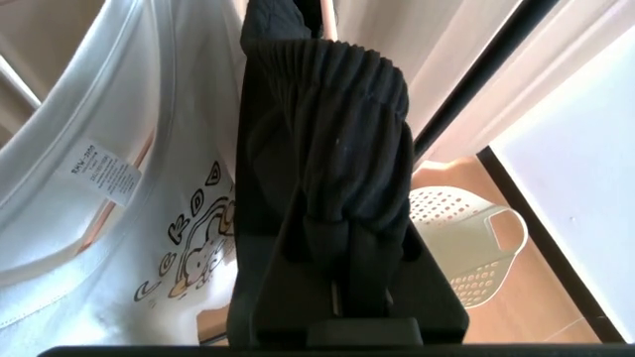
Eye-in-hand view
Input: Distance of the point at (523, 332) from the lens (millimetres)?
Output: About 1260mm
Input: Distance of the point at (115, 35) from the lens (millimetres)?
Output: About 156mm
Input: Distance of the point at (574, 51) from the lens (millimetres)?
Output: About 949mm
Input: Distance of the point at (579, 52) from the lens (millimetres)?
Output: About 970mm
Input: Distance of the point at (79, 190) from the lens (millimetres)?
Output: About 177mm
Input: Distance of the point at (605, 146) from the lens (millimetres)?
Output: About 1095mm
